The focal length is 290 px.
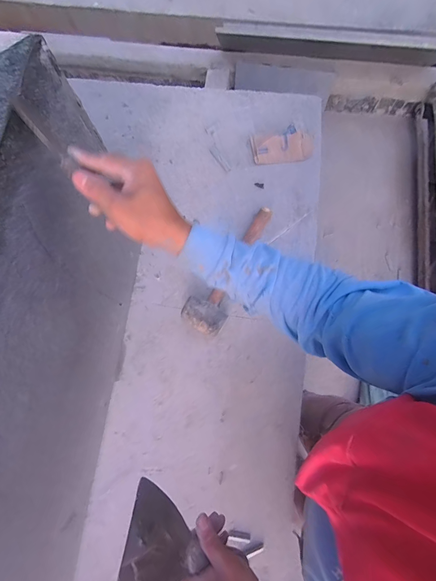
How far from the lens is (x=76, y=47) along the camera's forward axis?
5.020 feet

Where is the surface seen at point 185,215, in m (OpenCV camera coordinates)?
(-0.082, -0.190, 0.740)

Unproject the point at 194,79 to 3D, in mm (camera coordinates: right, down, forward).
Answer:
(-128, -1148, 1578)

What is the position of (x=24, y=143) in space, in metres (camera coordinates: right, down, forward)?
(-0.206, -0.157, 0.311)

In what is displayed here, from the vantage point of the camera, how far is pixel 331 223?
5.590 feet

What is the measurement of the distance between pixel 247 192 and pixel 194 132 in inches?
9.27

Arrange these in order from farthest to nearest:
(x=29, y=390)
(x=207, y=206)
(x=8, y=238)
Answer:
(x=207, y=206), (x=29, y=390), (x=8, y=238)

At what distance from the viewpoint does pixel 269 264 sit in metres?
0.34

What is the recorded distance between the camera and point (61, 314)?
41.6 centimetres

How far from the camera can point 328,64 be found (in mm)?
1454

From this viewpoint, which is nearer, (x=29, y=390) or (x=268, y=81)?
(x=29, y=390)

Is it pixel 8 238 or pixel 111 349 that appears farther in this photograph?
pixel 111 349

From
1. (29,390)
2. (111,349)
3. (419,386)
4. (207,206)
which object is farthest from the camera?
(207,206)

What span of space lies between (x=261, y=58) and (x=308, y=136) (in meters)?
1.06

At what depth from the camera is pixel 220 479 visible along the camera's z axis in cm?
61.3

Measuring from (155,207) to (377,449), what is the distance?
0.29 metres

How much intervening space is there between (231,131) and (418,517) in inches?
33.32

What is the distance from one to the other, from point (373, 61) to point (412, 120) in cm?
39.4

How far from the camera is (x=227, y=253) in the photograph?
0.33m

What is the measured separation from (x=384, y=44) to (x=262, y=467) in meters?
1.78

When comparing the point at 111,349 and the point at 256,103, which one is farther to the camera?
the point at 256,103

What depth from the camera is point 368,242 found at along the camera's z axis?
5.240ft

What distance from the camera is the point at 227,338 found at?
66.7 cm
